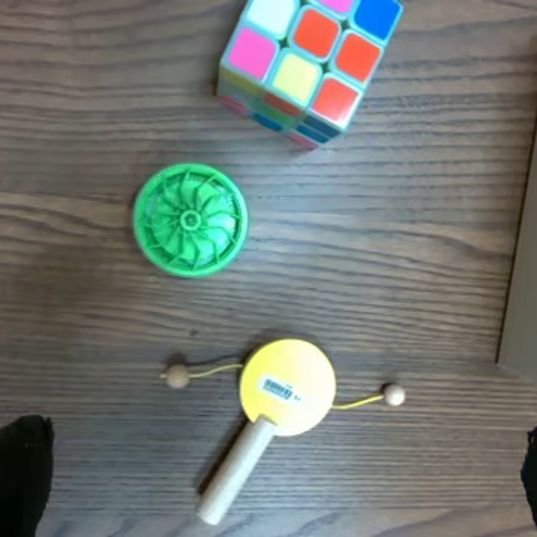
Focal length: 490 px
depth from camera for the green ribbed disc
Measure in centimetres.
21.6 cm.
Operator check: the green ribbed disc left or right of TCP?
Left.
